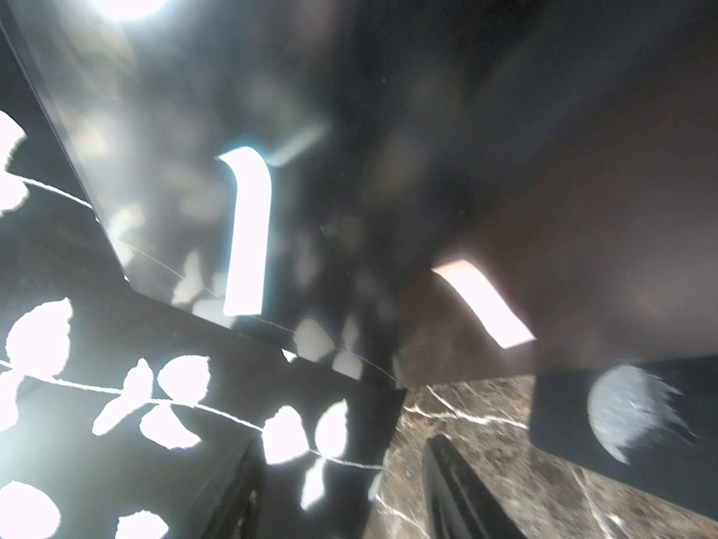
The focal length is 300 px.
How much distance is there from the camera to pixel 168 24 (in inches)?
3.58

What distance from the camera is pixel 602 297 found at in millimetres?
139

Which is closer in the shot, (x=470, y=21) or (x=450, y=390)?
(x=470, y=21)

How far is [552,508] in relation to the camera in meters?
0.357

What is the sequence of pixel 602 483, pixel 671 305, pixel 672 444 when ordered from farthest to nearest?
pixel 602 483
pixel 672 444
pixel 671 305

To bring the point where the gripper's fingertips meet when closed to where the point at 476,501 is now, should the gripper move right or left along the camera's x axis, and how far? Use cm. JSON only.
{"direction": "right", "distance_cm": 3.1}

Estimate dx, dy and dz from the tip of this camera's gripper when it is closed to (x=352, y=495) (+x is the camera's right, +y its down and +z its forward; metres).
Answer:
(-0.009, 0.369, 0.500)

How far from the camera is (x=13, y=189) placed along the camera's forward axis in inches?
15.86

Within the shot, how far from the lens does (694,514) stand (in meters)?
0.275

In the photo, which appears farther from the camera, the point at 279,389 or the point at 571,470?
the point at 279,389

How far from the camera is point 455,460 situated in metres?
0.079

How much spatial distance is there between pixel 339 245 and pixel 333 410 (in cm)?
51.8

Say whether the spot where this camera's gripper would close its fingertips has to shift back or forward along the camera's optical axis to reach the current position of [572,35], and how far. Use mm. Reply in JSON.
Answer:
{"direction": "back", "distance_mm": 24}

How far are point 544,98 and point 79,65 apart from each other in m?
0.162

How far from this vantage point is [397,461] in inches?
22.30

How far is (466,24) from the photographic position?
0.073 meters

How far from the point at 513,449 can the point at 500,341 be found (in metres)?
0.308

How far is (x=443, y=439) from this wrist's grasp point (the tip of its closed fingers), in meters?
0.031

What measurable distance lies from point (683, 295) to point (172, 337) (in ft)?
1.882

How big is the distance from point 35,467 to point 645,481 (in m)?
0.725

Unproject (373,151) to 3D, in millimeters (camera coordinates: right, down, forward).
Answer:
(5, -39, 108)

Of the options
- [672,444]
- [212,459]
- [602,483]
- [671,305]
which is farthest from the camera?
[212,459]

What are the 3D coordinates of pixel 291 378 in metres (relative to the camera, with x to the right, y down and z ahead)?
(-0.131, 0.197, 0.568)

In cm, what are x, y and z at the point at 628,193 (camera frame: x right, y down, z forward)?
(8.0, -2.1, 9.6)

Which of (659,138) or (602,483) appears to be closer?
(659,138)

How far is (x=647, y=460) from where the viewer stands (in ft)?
1.000

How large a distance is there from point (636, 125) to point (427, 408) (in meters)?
0.561
